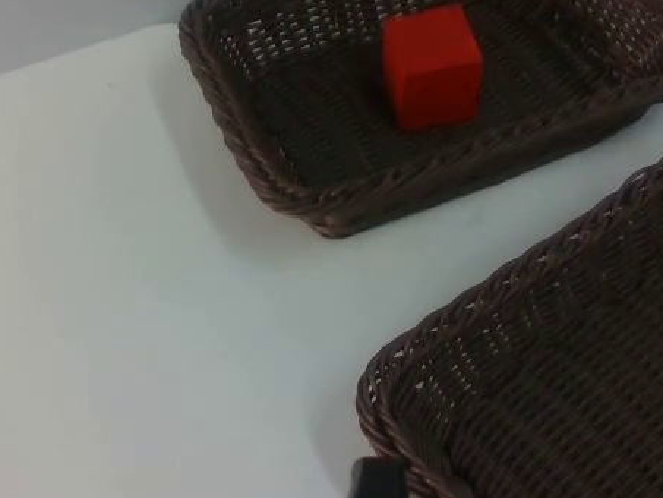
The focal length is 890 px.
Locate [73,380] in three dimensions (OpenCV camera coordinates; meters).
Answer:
(-0.143, 0.073, 0.497)

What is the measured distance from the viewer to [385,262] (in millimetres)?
533

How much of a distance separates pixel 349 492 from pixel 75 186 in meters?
0.27

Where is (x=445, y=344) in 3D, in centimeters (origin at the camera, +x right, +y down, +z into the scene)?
(5.6, 4.7, 43.9)

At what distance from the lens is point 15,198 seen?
1.881 feet

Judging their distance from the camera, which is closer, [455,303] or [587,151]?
[455,303]

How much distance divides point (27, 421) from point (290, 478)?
0.482 feet

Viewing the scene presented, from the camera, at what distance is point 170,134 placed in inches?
23.63

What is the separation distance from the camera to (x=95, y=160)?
0.59 metres

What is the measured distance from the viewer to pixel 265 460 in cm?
46.5

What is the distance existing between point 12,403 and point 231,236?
157 millimetres

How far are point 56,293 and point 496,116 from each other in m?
0.29

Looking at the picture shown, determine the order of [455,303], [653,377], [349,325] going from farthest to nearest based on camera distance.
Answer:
[349,325] > [653,377] > [455,303]

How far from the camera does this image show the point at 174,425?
478 mm

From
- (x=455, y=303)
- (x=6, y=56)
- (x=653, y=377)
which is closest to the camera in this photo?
(x=455, y=303)

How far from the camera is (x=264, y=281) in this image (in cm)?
52.9

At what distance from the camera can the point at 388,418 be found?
1.329ft

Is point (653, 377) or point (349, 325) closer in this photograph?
point (653, 377)

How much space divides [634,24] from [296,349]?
0.985 feet

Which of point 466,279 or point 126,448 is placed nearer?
point 126,448

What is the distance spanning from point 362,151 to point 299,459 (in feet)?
0.65

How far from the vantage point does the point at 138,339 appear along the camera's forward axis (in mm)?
510

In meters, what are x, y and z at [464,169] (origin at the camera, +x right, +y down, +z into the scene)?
(0.073, -0.044, 0.495)
